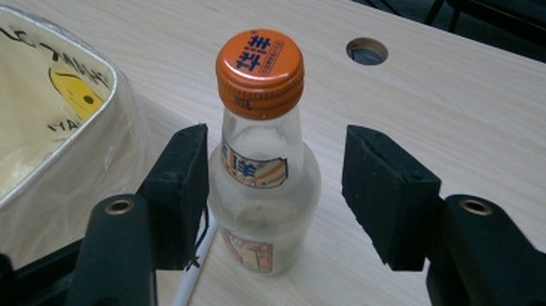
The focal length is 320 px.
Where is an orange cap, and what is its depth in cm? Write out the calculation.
Pixel: (261, 72)
Edge pixels: (260, 30), (260, 118)
Apparent size = 118 - 30 = 88 px
Actual size: about 2.5 cm
Distance from the camera = focal length * actual size / apparent size = 320 * 2.5 / 88 = 9.1 cm
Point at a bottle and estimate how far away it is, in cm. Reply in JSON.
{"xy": [265, 174], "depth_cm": 12.2}
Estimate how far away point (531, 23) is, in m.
0.737
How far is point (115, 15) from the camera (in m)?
0.455
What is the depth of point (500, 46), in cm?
123.6
